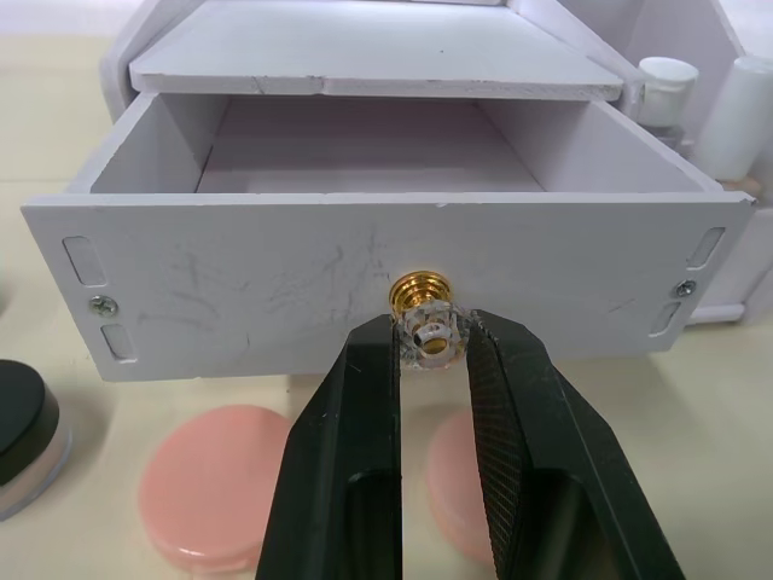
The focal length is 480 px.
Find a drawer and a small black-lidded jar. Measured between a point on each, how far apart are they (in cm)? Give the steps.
Drawer: at (248, 228), depth ≈ 9.1 cm
Small black-lidded jar: at (36, 440), depth ≈ 15.2 cm
Difference across the image ≈ 10.6 cm
Depth difference = 15.2 - 9.1 = 6.1 cm
Distance = √(difference across the image² + depth difference²) = √(10.6² + 6.1²) = 12.2 cm
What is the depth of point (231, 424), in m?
0.166
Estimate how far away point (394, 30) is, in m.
0.191
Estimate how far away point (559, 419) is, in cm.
6.3
